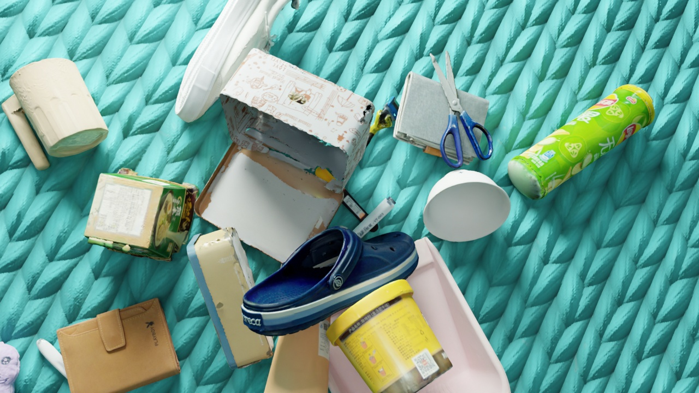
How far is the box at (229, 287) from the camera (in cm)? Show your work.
Edge pixels: (208, 233), (255, 363)
Real size parallel to the image plane ≈ 17.6 cm
Apparent size = √((255 - 208)² + (363 - 233)²) = 138 px
Focal length ≈ 500 px
Depth = focal length × real size / apparent size = 500 × 17.6 / 138 = 63.8 cm
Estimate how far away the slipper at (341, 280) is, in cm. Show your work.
Edge pixels: (243, 323), (411, 237)
Real size parallel to the image plane ≈ 23.2 cm
Apparent size = √((411 - 243)² + (323 - 237)²) = 189 px
Depth = focal length × real size / apparent size = 500 × 23.2 / 189 = 61.4 cm
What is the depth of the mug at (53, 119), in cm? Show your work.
Edge pixels: (28, 64), (74, 155)
Real size parallel to the image plane ≈ 13.7 cm
Apparent size = √((74 - 28)² + (155 - 64)²) = 102 px
Depth = focal length × real size / apparent size = 500 × 13.7 / 102 = 67.2 cm
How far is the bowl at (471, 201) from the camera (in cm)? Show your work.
Edge pixels: (423, 209), (510, 209)
Real size parallel to the image plane ≈ 12.2 cm
Apparent size = 510 - 423 = 87 px
Depth = focal length × real size / apparent size = 500 × 12.2 / 87 = 70.1 cm
